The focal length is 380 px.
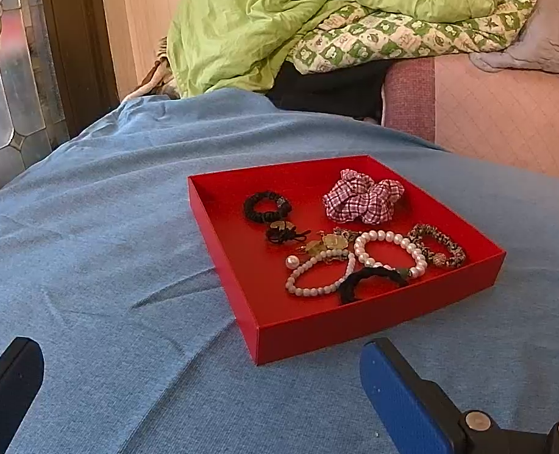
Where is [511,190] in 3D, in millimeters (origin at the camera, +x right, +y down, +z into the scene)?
(354, -54, 486)

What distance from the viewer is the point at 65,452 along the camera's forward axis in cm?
16.0

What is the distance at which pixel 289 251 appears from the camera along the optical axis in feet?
1.12

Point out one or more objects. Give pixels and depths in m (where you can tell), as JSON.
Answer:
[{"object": "leopard band", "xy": [439, 244]}, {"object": "red tray", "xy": [319, 336], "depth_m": 0.237}, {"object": "checked scrunchie", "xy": [362, 195], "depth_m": 0.381}]

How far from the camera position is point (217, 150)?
1.845 feet

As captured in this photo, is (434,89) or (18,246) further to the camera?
(434,89)

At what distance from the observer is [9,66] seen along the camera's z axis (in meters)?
0.73

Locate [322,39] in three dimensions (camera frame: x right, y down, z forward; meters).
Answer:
(0.102, -0.381, 0.702)

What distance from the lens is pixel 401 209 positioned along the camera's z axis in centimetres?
41.7

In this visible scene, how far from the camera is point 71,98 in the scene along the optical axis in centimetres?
96.5

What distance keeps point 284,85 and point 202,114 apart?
0.624 feet

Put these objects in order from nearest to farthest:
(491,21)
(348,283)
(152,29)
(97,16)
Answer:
1. (348,283)
2. (491,21)
3. (97,16)
4. (152,29)

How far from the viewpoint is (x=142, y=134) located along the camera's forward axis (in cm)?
59.3

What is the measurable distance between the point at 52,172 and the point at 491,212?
2.066ft

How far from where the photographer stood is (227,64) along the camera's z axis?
69.5cm

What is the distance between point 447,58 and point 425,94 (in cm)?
9.3

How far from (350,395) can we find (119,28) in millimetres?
1273

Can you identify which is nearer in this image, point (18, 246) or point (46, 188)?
point (18, 246)
